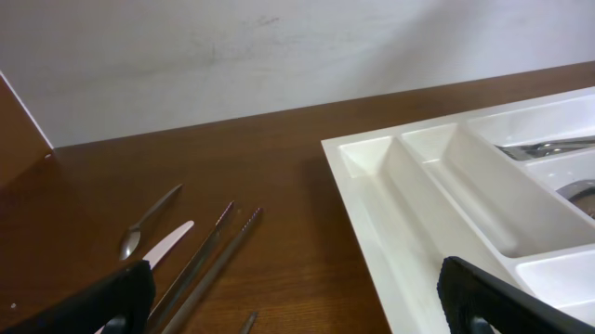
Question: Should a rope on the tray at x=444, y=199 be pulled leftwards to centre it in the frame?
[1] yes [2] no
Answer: [1] yes

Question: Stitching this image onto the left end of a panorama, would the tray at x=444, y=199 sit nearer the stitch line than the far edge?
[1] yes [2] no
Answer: [1] yes

